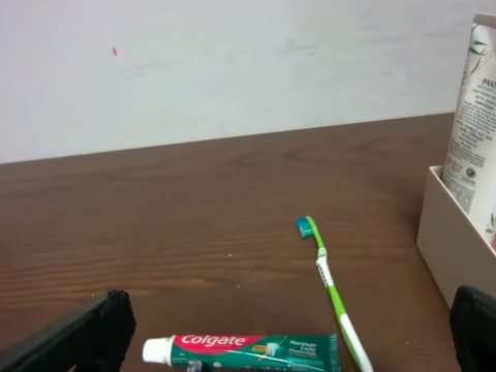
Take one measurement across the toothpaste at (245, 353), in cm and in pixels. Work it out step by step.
Real size ≈ 14.8 cm
Endpoints: (143, 353), (337, 353)
Size in pixels = 337 − 143 = 194 px
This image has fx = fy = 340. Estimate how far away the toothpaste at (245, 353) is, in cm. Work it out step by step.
Depth = focal length × real size / size in pixels = 340 × 14.8 / 194 = 25.9 cm
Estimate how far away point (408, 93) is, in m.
0.609
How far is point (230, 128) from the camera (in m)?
0.614
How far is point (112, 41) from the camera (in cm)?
52.1
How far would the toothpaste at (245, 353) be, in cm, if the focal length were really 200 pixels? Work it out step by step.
Depth = focal length × real size / size in pixels = 200 × 14.8 / 194 = 15.3 cm
